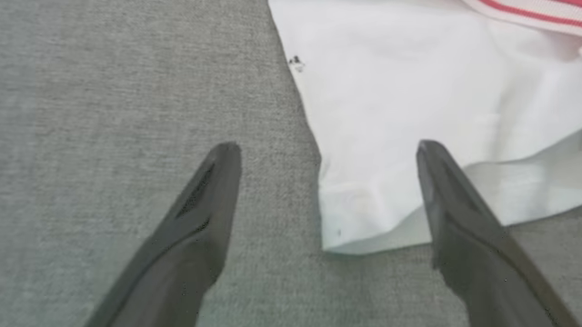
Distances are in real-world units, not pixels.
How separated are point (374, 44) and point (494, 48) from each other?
4.7cm

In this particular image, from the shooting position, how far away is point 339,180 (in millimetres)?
133

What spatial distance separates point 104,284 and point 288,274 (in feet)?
0.16

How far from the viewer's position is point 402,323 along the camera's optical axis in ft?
0.41

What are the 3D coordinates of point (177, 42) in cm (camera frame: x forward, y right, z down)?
(15.5, -3.9, -4.3)

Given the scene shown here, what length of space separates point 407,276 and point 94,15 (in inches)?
5.35

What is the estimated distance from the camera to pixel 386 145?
14.0 cm

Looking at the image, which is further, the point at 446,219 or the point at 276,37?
the point at 276,37

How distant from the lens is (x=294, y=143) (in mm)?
142

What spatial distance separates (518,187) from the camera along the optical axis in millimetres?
141

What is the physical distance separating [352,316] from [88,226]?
76 mm

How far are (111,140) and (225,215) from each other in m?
0.07

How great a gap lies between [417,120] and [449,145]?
0.53 inches

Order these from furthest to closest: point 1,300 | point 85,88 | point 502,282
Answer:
1. point 85,88
2. point 1,300
3. point 502,282

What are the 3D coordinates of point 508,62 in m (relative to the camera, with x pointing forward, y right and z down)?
(0.158, 0.082, -0.038)

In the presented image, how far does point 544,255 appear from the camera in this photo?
0.14 m

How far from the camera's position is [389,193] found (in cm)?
13.1

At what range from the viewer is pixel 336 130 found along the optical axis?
0.14 metres

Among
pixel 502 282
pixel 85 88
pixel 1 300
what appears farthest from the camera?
pixel 85 88

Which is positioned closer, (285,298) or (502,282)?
(502,282)

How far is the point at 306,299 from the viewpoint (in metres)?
0.13

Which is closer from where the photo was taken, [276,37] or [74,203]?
[74,203]

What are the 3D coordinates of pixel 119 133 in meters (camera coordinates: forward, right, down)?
(0.138, -0.052, -0.009)
